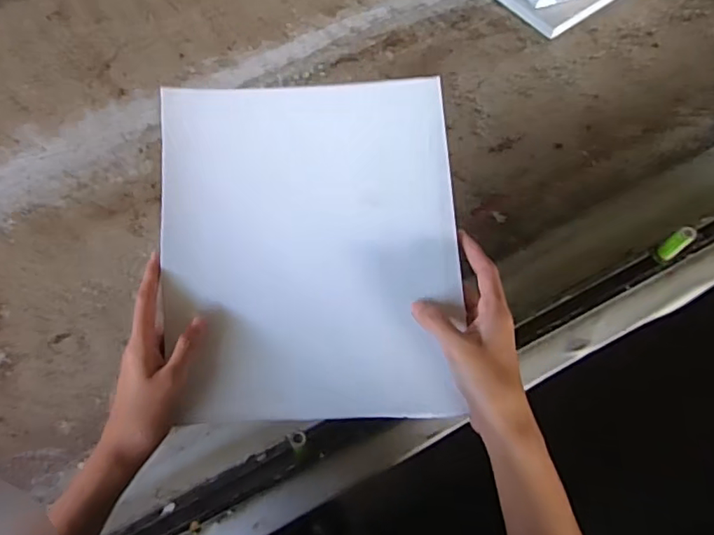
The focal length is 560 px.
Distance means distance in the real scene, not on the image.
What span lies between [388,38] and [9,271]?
520mm

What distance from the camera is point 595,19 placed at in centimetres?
72.1

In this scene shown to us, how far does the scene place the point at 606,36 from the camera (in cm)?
70.6

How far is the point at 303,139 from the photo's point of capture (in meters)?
0.457

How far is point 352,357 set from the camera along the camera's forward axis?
0.432 meters

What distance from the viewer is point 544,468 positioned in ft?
1.263

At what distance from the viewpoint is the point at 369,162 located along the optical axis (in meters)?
0.456

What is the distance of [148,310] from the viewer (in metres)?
0.404

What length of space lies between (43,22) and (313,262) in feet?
1.817

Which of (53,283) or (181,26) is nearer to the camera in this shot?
(53,283)

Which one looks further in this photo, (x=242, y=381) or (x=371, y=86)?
(x=371, y=86)

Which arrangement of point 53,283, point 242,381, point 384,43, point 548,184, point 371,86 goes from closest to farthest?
point 242,381, point 371,86, point 53,283, point 548,184, point 384,43

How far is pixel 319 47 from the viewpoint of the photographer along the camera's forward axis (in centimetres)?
70.0

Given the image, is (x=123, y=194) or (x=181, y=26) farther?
(x=181, y=26)

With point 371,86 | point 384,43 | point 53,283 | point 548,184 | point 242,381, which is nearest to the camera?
point 242,381

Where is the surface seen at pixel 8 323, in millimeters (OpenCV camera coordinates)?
(-353, 57, 540)

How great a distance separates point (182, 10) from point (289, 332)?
1.686 ft

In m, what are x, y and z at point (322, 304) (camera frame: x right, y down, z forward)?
(-0.028, 0.029, 0.439)

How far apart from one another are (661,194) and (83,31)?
2.355ft

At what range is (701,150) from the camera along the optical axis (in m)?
0.633

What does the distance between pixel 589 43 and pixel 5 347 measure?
0.741 meters

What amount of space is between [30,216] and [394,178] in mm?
414

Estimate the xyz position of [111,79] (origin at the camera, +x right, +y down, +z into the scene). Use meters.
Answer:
(-0.306, -0.235, 0.674)
